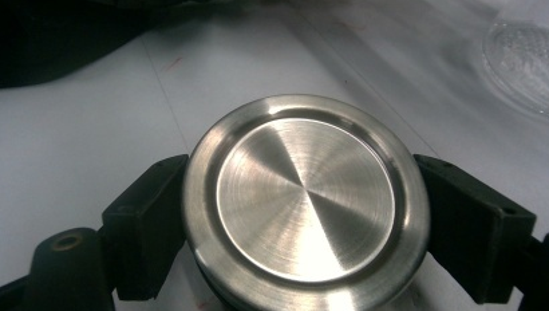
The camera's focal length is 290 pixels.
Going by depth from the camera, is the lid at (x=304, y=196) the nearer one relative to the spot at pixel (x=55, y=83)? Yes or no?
yes

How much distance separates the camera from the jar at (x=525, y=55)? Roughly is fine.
about 15 centimetres

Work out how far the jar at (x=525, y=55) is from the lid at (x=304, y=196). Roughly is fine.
about 16 centimetres

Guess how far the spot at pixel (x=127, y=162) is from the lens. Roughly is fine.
about 12 centimetres

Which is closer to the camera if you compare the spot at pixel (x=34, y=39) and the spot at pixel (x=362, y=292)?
the spot at pixel (x=362, y=292)

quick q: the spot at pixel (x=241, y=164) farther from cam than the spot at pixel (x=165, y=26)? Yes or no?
no

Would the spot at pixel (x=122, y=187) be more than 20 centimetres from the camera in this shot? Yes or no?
no

